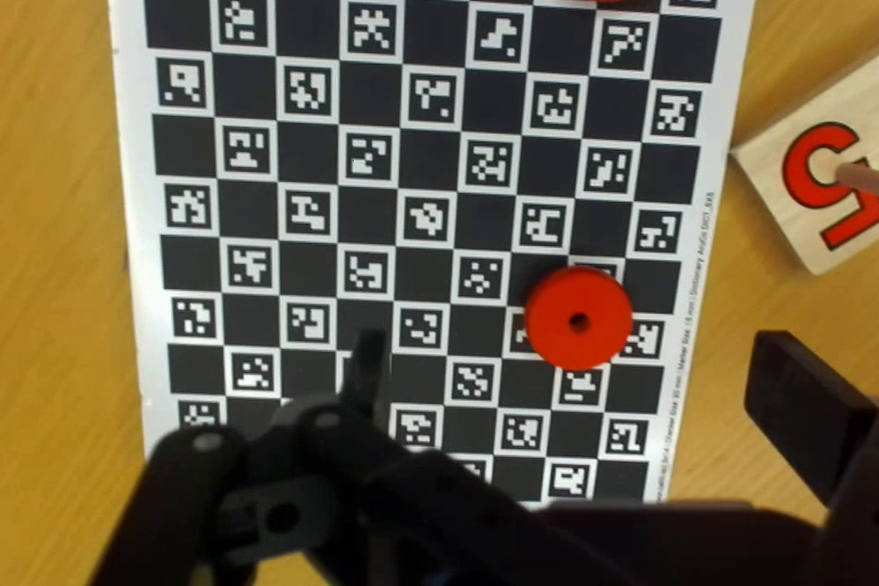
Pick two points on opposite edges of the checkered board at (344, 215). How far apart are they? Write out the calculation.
Physical size: about 19.9 cm
Opposite edges: (127, 215), (713, 215)
Size in the image = 713 - 127 = 586 px
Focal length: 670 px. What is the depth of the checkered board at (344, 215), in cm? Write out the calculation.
Distance = focal length * physical size / size in the image = 670 * 19.9 / 586 = 22.8 cm
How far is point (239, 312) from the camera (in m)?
0.237
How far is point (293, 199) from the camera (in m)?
0.226
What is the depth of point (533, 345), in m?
0.233
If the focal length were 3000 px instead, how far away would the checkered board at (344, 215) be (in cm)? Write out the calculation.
Distance = focal length * physical size / size in the image = 3000 * 19.9 / 586 = 101.9 cm
